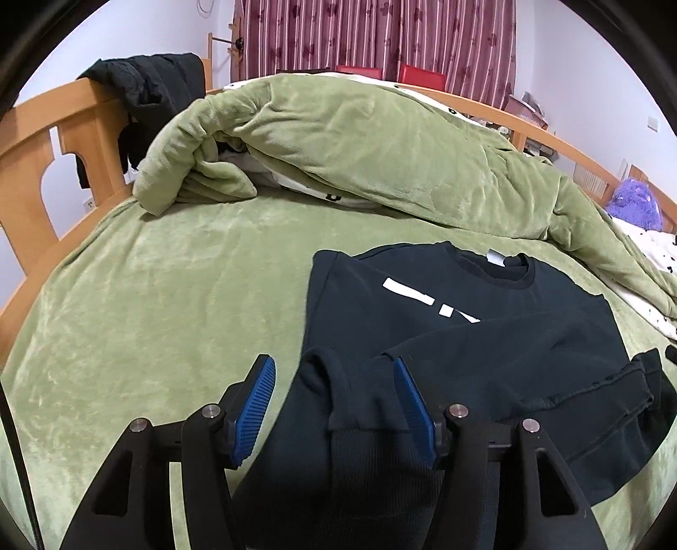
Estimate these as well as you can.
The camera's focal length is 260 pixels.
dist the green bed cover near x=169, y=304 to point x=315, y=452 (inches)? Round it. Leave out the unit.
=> 10
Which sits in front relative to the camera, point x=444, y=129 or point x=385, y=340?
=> point x=385, y=340
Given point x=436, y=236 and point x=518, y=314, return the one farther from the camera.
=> point x=436, y=236
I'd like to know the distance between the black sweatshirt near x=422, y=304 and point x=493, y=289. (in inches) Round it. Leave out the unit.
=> 5
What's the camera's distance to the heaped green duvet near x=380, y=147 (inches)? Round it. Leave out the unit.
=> 16
